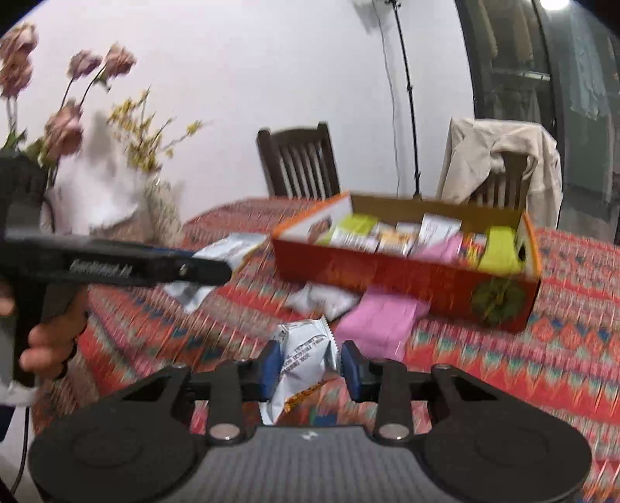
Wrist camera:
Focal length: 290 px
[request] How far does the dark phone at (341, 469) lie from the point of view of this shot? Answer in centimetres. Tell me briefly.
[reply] I can't see the dark phone here.
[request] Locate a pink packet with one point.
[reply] (381, 321)
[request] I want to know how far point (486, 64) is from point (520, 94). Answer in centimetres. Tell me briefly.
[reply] I get 35.3 cm.
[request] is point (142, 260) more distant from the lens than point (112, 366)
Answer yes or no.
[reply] no
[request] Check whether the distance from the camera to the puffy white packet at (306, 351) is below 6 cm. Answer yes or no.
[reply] no
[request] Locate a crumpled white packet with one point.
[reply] (321, 299)
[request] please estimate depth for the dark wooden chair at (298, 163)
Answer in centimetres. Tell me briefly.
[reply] That's 105.8 cm.
